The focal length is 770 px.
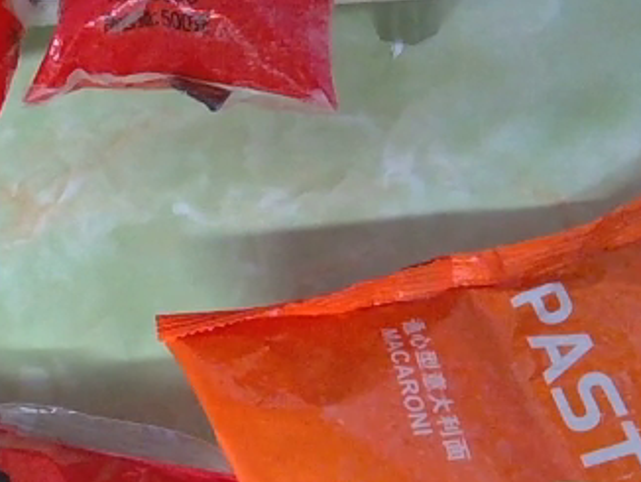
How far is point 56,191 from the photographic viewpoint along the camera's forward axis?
0.30 meters

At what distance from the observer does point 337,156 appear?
285 millimetres

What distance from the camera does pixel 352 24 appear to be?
0.967ft

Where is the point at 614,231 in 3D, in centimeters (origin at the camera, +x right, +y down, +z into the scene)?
(8.8, -0.3, 24.5)

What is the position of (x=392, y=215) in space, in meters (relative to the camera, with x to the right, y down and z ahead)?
(0.025, -0.009, 0.278)

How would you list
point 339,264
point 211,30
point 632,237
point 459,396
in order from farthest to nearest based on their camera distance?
point 339,264 → point 632,237 → point 459,396 → point 211,30

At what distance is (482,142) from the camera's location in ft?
0.92

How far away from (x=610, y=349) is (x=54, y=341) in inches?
7.49

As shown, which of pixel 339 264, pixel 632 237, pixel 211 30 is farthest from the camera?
pixel 339 264

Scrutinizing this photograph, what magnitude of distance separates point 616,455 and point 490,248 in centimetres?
7.0

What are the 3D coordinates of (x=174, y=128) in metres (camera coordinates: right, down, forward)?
(-0.057, -0.044, 0.295)

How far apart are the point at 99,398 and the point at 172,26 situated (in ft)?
0.48

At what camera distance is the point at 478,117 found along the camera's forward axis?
0.28m

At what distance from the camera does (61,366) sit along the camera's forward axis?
0.28 meters

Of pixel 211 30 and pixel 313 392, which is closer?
pixel 211 30

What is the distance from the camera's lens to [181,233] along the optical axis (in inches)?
11.26

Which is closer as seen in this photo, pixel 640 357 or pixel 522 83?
pixel 640 357

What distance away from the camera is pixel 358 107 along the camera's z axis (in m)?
0.29

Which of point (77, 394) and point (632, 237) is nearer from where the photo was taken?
point (632, 237)

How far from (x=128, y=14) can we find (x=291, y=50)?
0.145 ft

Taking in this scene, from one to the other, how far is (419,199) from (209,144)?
0.08 meters

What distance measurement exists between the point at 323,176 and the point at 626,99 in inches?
4.18

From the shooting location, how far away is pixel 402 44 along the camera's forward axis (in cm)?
29.1
